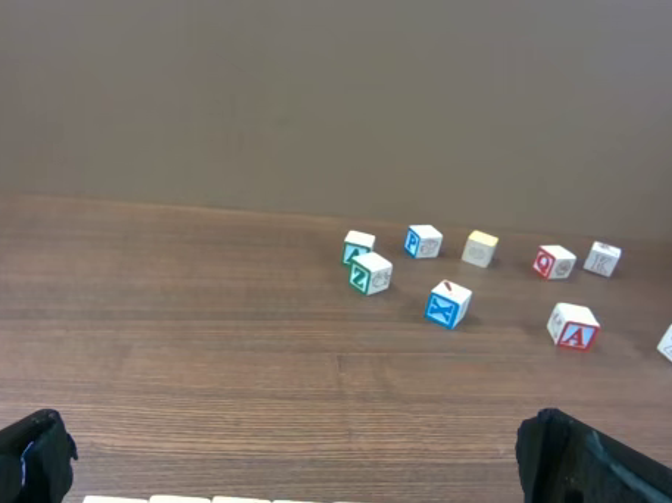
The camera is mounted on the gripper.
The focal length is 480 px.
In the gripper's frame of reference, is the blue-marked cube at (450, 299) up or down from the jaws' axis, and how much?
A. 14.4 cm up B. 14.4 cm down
B
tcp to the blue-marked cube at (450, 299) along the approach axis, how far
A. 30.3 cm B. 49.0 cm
A
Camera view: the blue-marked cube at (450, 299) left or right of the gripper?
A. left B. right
B
